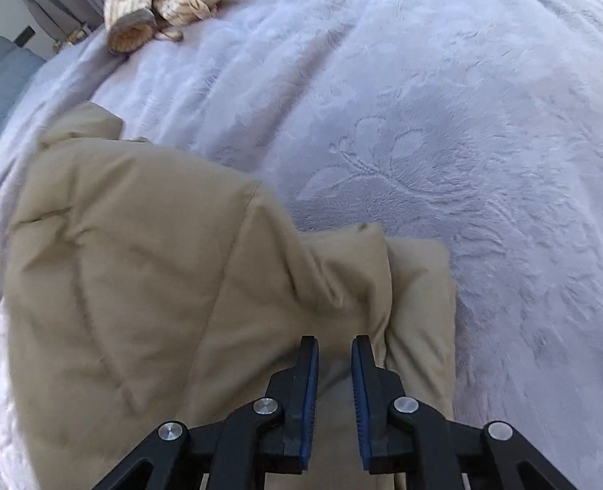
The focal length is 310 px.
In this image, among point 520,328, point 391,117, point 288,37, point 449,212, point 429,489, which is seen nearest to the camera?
point 429,489

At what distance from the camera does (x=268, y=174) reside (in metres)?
0.23

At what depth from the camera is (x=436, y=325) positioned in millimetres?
121

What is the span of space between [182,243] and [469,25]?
1.100 ft

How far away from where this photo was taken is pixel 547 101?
0.18 meters

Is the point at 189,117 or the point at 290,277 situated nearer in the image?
the point at 290,277

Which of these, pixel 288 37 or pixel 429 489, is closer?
pixel 429 489

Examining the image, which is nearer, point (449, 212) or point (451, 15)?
point (449, 212)

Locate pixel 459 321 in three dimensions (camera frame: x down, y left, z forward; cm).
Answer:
(3.9, -8.0, 14.1)

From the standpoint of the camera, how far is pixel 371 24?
0.885 ft

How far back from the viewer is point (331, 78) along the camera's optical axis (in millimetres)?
252

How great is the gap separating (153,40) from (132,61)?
5.9cm

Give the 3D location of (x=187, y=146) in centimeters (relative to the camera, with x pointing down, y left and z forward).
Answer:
(-9.7, 11.3, 28.1)

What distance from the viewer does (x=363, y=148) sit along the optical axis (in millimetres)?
212

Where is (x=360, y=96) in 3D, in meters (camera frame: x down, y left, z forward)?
(-0.122, -0.045, 0.232)

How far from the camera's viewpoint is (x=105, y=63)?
47.7cm

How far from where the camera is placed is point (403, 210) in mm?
179

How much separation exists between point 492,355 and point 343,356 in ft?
0.25

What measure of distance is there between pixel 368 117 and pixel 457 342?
0.17 m

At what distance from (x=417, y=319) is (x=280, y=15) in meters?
0.40

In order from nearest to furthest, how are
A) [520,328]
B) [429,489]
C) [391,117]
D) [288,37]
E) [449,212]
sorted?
[429,489] → [520,328] → [449,212] → [391,117] → [288,37]

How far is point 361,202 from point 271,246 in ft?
0.29

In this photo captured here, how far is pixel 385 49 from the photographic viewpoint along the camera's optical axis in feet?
0.81
